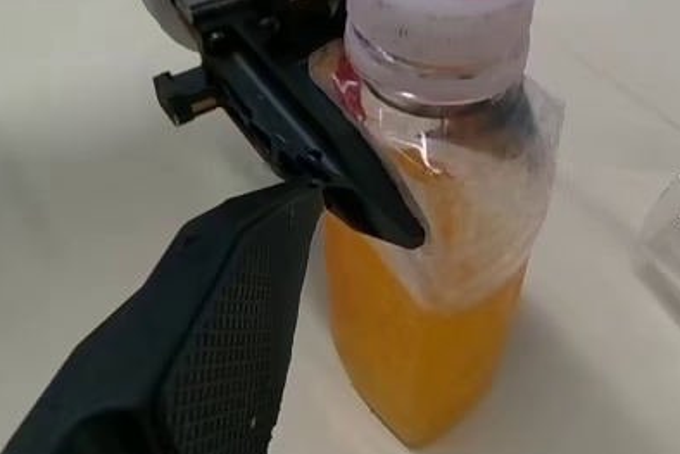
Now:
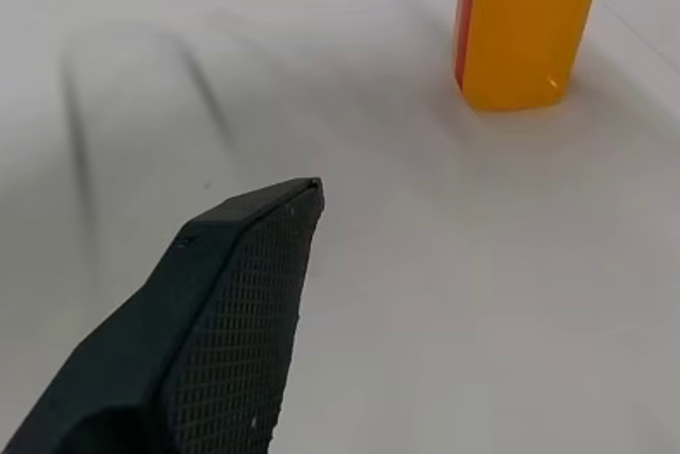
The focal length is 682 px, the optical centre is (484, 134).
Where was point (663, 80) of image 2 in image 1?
out of view
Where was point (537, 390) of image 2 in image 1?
hidden
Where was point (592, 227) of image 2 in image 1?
hidden
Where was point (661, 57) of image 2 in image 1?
out of view
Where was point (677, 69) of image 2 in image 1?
out of view
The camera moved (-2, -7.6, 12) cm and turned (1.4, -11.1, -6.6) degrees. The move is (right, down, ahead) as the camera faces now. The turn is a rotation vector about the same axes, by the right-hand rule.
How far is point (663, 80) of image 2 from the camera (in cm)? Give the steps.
Match in image 1: out of view, so can't triangulate
Estimated depth ≈ 38.7 cm
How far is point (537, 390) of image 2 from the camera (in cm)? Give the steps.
Match in image 1: hidden, so can't triangulate
Estimated depth ≈ 23.6 cm
